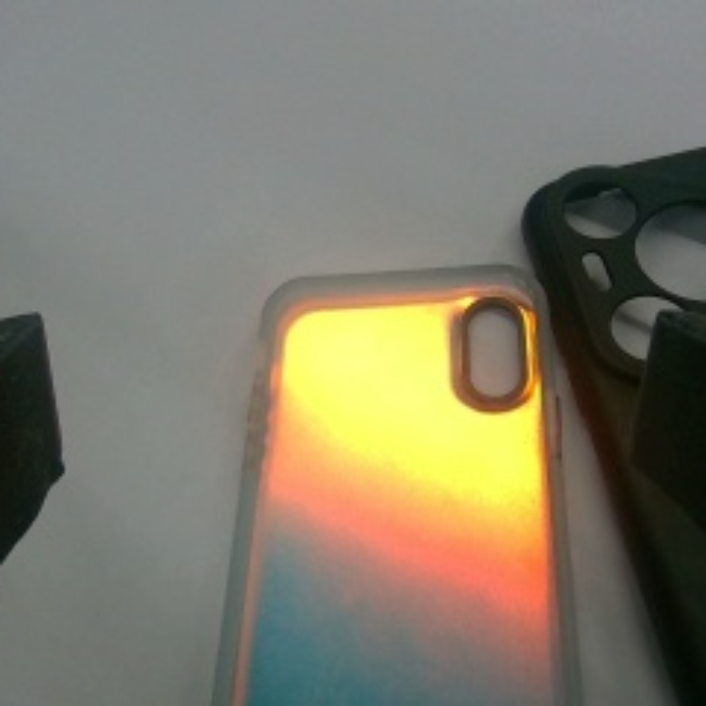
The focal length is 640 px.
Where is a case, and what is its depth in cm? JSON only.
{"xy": [398, 589], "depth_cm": 14.3}
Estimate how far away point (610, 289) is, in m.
0.153
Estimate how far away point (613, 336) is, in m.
0.147
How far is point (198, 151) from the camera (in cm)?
22.5
